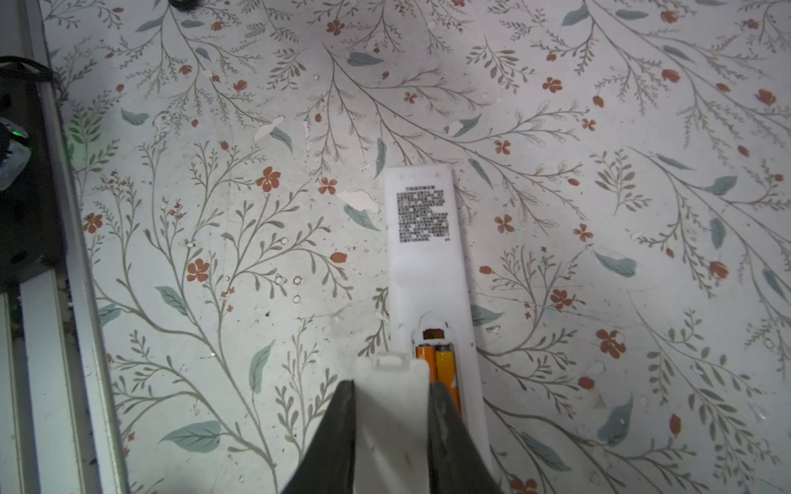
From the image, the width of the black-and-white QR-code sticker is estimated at 3 cm.
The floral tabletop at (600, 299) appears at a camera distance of 18 cm.
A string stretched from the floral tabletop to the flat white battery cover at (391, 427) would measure 17 cm.
